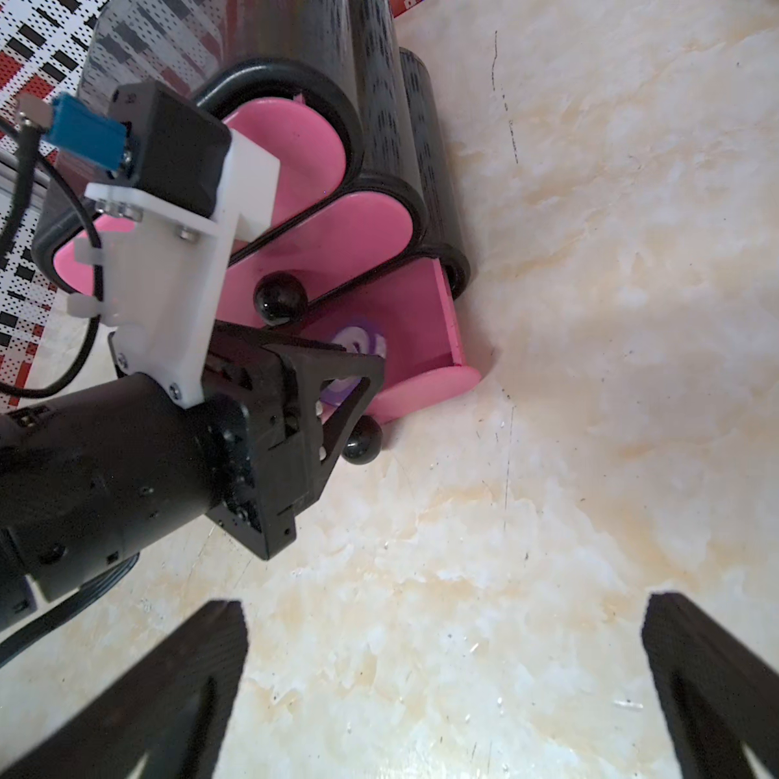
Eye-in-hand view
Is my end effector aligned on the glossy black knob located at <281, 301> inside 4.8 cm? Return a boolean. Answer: False
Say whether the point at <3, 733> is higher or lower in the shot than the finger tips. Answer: Lower
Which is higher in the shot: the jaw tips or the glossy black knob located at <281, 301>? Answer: The glossy black knob located at <281, 301>
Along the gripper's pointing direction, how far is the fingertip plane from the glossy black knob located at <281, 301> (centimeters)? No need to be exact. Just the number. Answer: 19
